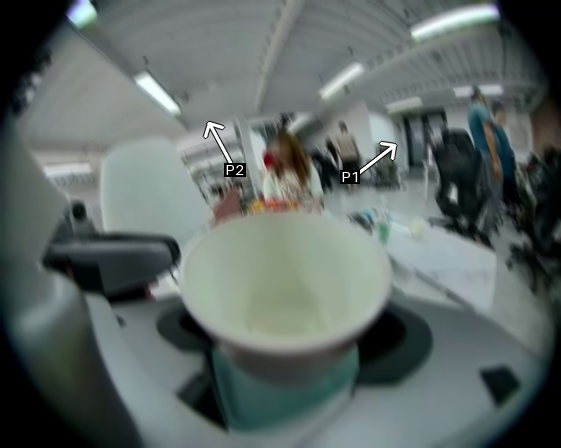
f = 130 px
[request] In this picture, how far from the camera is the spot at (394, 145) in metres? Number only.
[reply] 3.46
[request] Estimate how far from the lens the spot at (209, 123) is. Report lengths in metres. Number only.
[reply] 2.82
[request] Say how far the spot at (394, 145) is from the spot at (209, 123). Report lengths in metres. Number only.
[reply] 5.94
